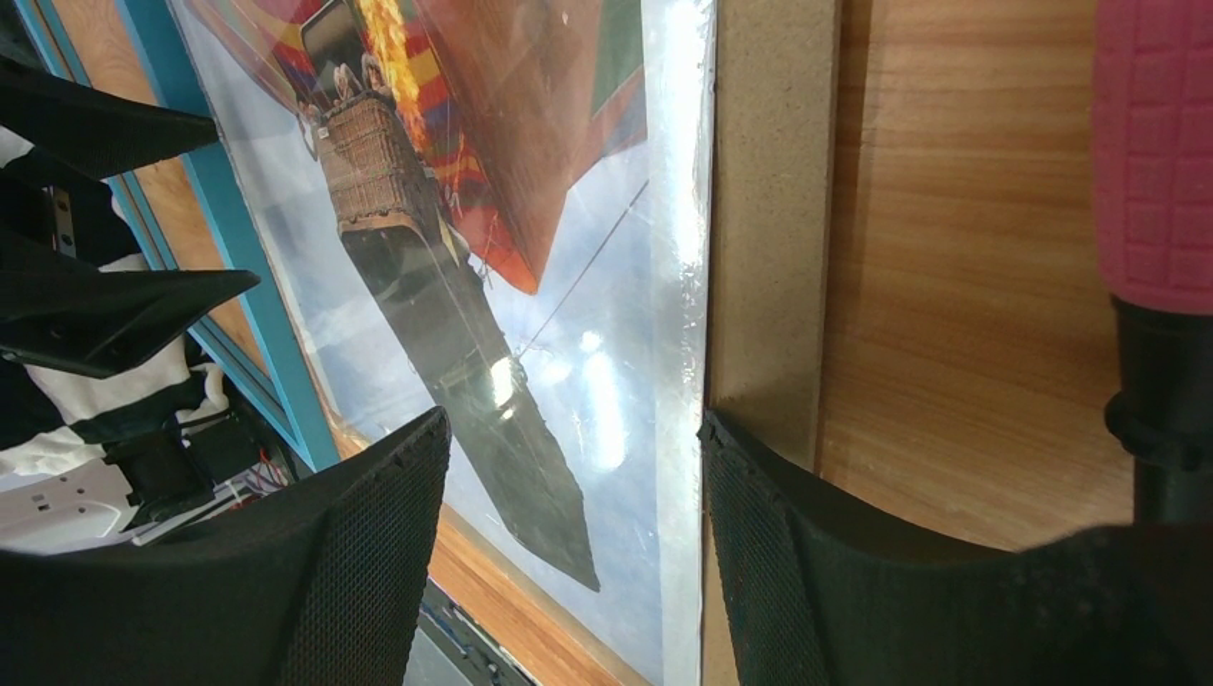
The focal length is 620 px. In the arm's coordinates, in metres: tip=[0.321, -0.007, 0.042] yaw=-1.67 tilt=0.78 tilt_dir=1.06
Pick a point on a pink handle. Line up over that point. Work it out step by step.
Pink handle: at (1152, 113)
Going straight down, the gripper lands at: (632, 381)
Error right in the picture: about 0.079 m
Error up in the picture: about 0.084 m
Picture right, in the arm's axes = (cos(yaw), sin(yaw)) = (cos(-1.67), sin(-1.67)) = (-0.099, -0.995)
Picture up, in the arm's axes = (-sin(yaw), cos(yaw)) = (0.995, -0.099)
Move = error right * picture right + error up * picture up = 0.079 * (-0.099, -0.995) + 0.084 * (0.995, -0.099) = (0.076, -0.087) m
Target = tip + move = (0.321, -0.007) + (0.076, -0.087) = (0.397, -0.094) m
Distance to move = sqrt(0.076^2 + (-0.087)^2) = 0.116 m
Lined up before moving (within 0.02 m)? 0.116 >= 0.02, so no
